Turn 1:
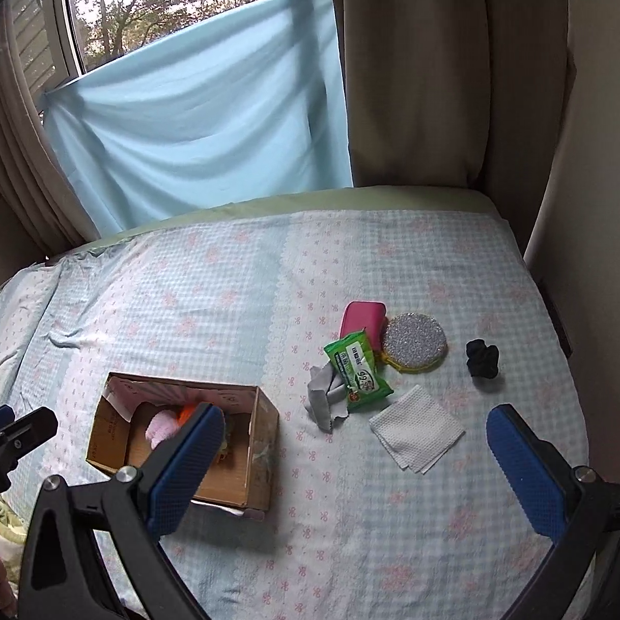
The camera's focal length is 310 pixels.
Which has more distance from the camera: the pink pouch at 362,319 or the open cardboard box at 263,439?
the pink pouch

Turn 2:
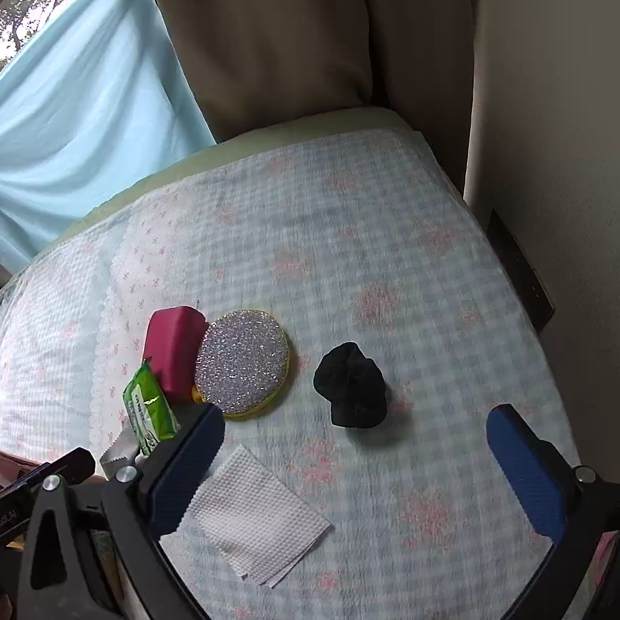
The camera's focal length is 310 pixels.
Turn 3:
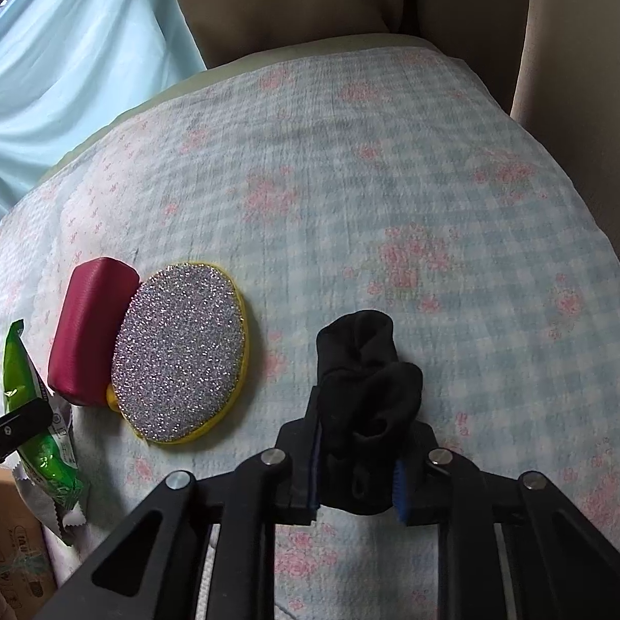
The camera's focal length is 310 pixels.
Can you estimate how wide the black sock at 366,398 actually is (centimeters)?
3.3 cm

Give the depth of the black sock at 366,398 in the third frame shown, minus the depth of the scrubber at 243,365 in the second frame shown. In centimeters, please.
-18.2 cm

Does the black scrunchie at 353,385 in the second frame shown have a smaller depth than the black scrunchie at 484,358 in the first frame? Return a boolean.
true

